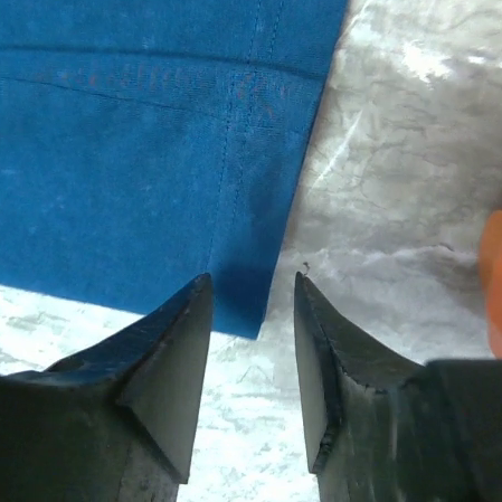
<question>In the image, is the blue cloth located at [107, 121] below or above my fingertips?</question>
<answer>In the image, the blue cloth located at [107, 121] is above the fingertips.</answer>
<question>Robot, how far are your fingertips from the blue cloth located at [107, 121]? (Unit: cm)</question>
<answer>It measures 7.3 cm.</answer>
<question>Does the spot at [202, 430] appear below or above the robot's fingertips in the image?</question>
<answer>In the image, the spot at [202, 430] is below the robot's fingertips.</answer>
